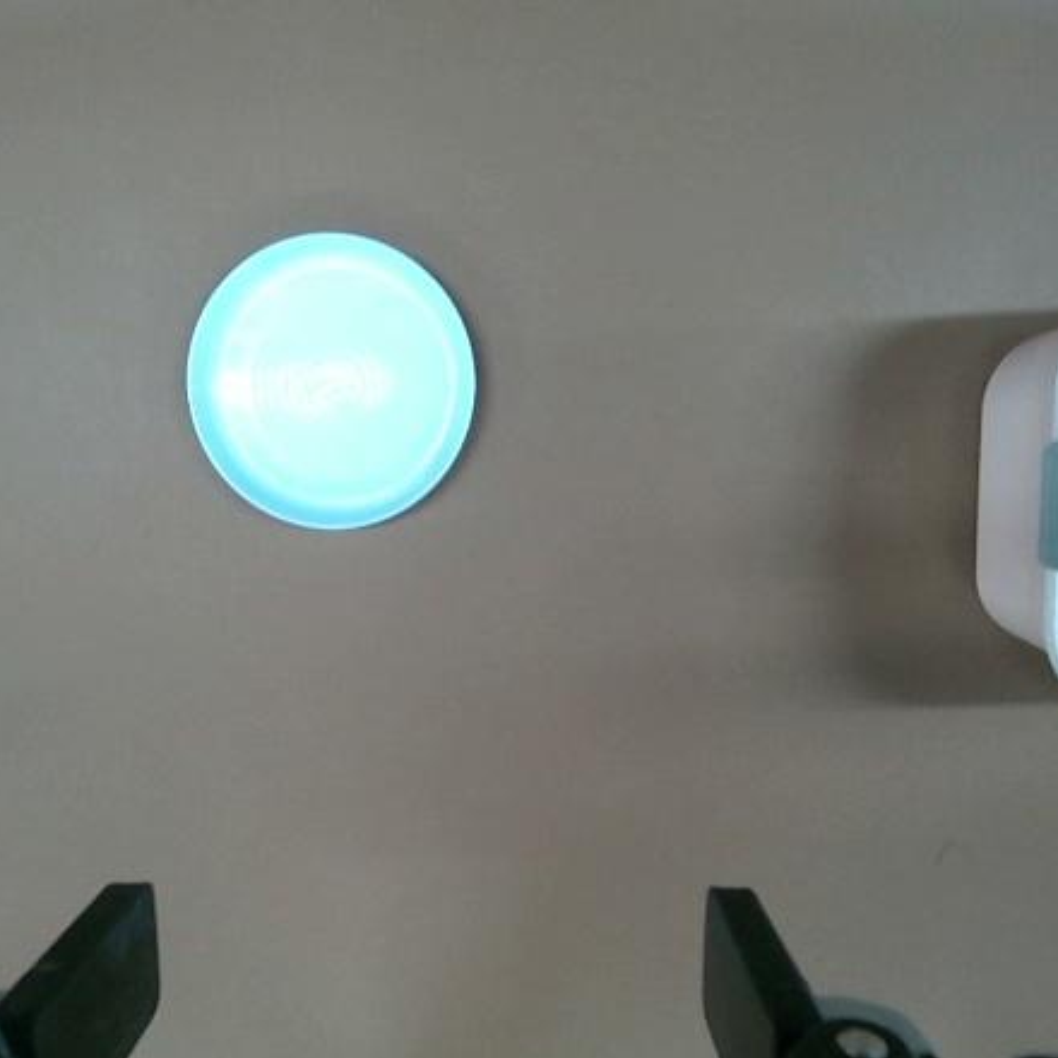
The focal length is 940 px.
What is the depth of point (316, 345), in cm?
59.9
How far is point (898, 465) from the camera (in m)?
0.607
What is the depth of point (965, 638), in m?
0.624
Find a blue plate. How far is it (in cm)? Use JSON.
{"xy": [330, 378], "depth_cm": 60.2}
